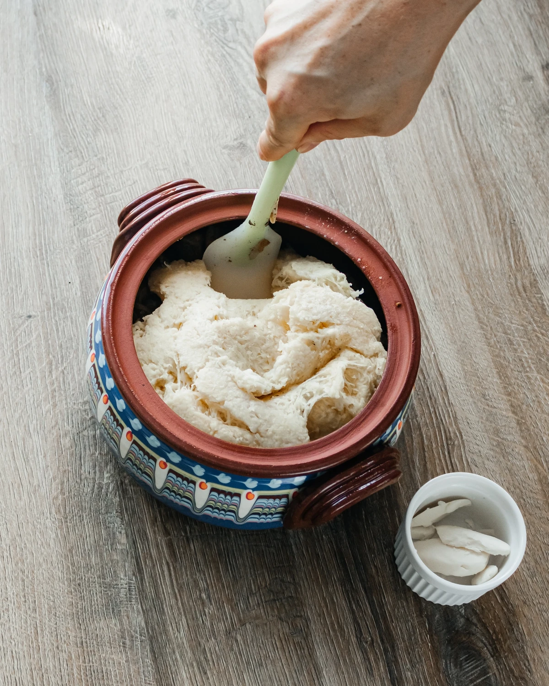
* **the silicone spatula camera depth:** 72.4 cm
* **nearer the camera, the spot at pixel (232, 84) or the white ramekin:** the white ramekin
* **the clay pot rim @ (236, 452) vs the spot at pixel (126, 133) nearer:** the clay pot rim @ (236, 452)
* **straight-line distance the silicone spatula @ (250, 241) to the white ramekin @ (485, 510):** 25.2 cm
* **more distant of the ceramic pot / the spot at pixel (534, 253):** the spot at pixel (534, 253)
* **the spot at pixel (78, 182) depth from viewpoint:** 86.5 cm
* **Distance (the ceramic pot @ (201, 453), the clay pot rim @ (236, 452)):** 2.2 cm
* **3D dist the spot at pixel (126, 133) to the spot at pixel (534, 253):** 35.7 cm
